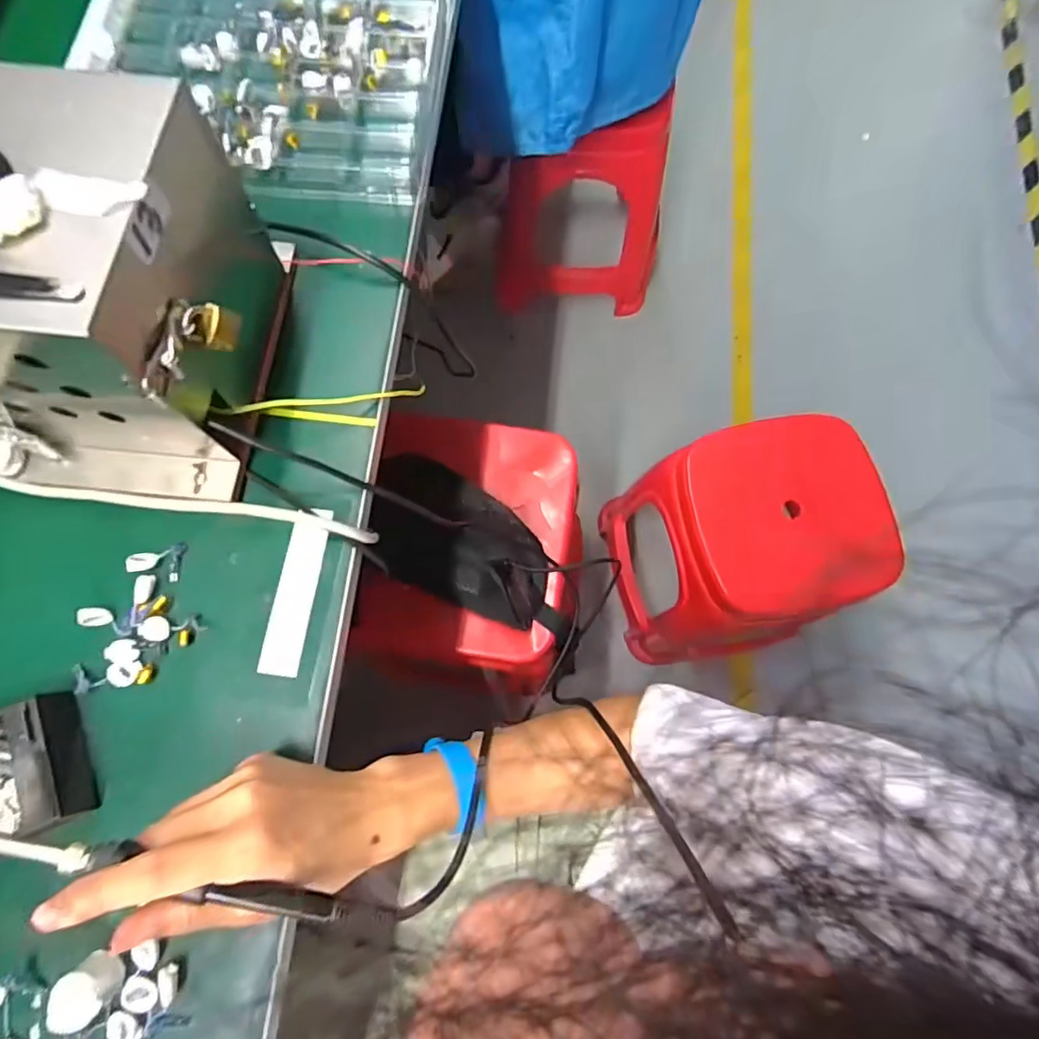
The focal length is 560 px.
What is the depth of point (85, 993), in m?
0.304
